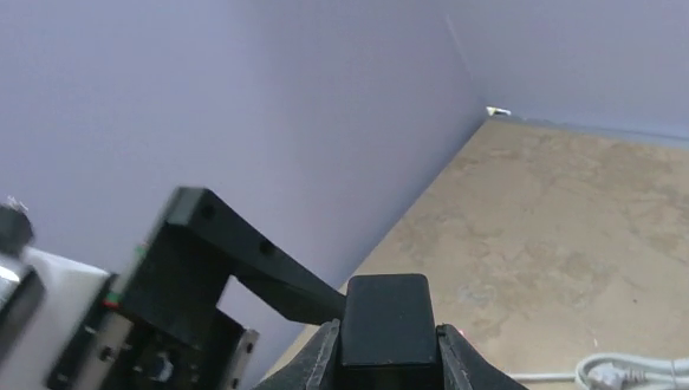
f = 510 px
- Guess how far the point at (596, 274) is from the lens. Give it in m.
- 0.626 meters
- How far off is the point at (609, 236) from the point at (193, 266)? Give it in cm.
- 59.3 centimeters
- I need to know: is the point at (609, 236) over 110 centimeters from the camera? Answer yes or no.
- no
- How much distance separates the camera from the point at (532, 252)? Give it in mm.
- 706 millimeters
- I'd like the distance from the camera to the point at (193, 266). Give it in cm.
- 23.7 centimeters
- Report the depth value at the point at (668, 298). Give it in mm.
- 554 millimeters
